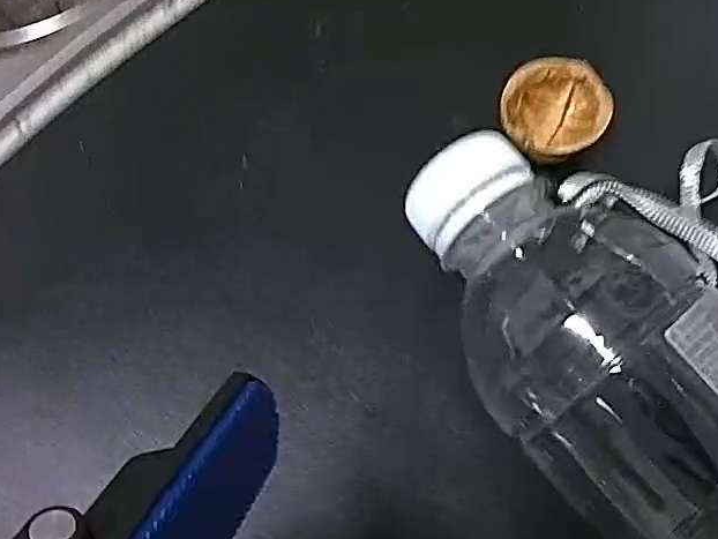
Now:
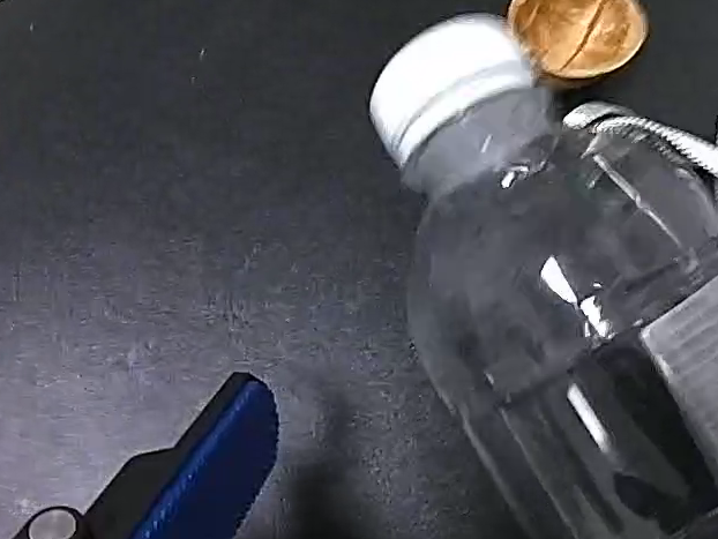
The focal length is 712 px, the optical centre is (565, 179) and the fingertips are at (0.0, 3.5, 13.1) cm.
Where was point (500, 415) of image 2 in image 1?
[551, 432]
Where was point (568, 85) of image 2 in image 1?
[555, 161]
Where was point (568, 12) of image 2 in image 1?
[546, 96]
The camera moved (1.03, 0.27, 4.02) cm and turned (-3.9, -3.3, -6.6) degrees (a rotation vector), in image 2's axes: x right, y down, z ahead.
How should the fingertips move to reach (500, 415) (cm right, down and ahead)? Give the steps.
Same point in image 1: (551, 432)
Lens distortion: small
With the camera's turn undone = (551, 432) rotated by (3.9, 3.3, 6.6) degrees = (566, 378)
Shift in x = 566 − 500 = 66 px
Pixels from centre = 566 − 565 = 1 px
Depth = (focal length × move right − pixels from centre × move ahead) ÷ shift = (712 × 1.03 − 1 × 4.02) ÷ 66 = (733.36 − 4.02) ÷ 66 = 729.34 ÷ 66 = 11.1 cm
Right of the camera ≈ -1.0 cm
Down from the camera ≈ 3.8 cm
From the fingertips = (right, down, depth) − fingertips = (-1.0, 3.8, 11.1) − (0.0, 3.5, 13.1) = (-1.0, 0.3, -2.0) cm
Would closing now pinch that exact spot? yes
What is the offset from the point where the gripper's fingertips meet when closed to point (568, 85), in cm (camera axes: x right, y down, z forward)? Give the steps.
Same point in image 1: (555, 161)
Lens distortion: small
With the camera's turn undone = (555, 161) rotated by (3.9, 3.3, 6.6) degrees = (601, 114)
Shift in x = 601 − 568 = 33 px
Pixels from centre = 601 − 565 = 36 px
Depth = (focal length × move right − pixels from centre × move ahead) ÷ shift = (712 × 1.03 − 36 × 4.02) ÷ 33 = (733.36 − 144.72) ÷ 33 = 588.64 ÷ 33 = 17.8 cm
Right of the camera = (x − centre x) × depth ÷ focal length = (568 − 565) × 17.8 ÷ 712 = 0.1 cm
Down from the camera = (y − centre y) × depth ÷ focal length = (85 − 179) × 17.8 ÷ 712 = -2.4 cm
From the fingertips = (right, down, depth) − fingertips = (0.1, -2.4, 17.8) − (0.0, 3.5, 13.1) = (0.1, -5.9, 4.7) cm
Would closing now pinch that exact spot? no
